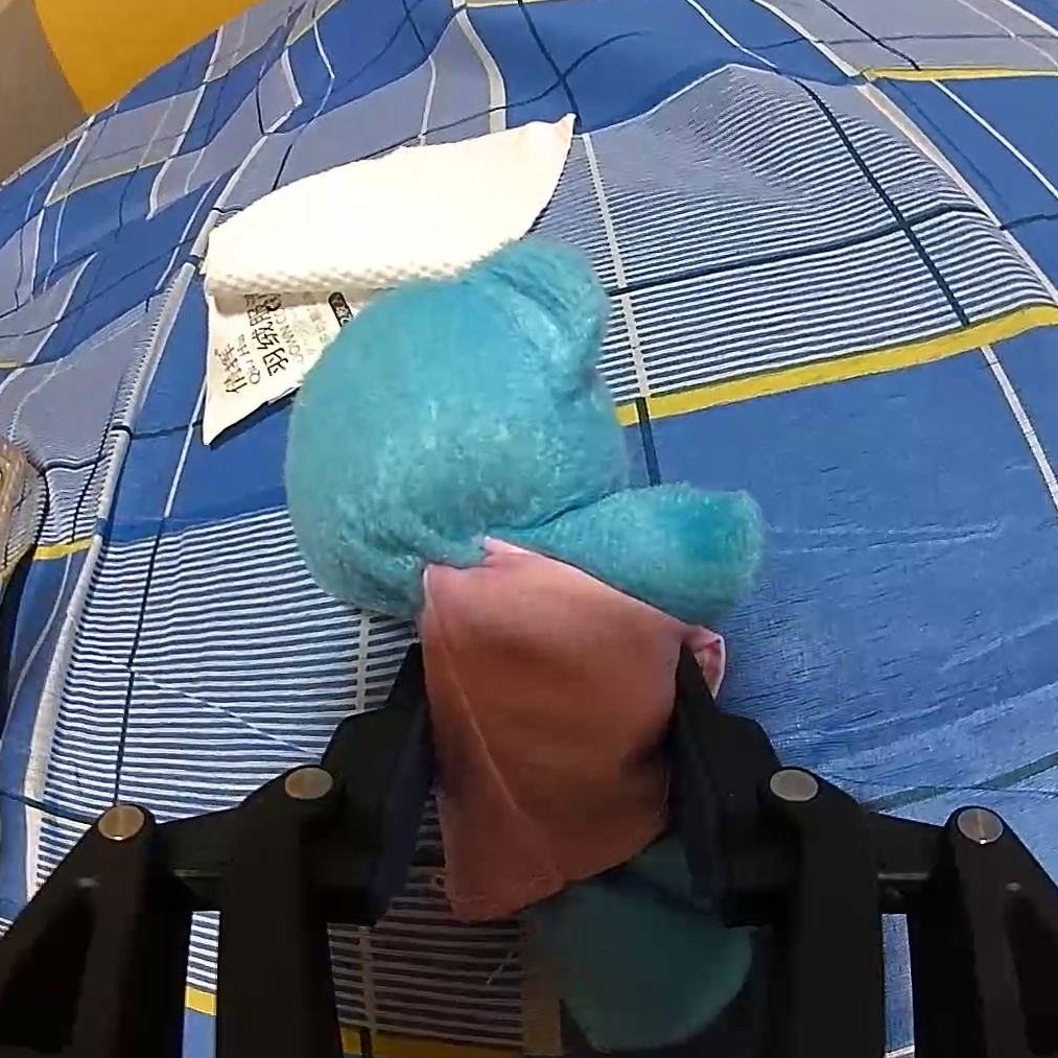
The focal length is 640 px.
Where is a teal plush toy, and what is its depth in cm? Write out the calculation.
Location: (462, 493)
Endpoints: (432, 709), (756, 571)
Size in pixels = sqrt((756 - 432)^2 + (709 - 571)^2) = 352 px
True size ≈ 5.6 cm
Depth = focal length * true size / size in pixels = 640 * 5.6 / 352 = 10.2 cm
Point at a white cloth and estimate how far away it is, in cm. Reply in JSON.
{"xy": [288, 272], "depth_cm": 20.3}
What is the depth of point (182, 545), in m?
0.193
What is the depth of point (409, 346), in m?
0.101
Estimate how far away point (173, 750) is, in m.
0.152
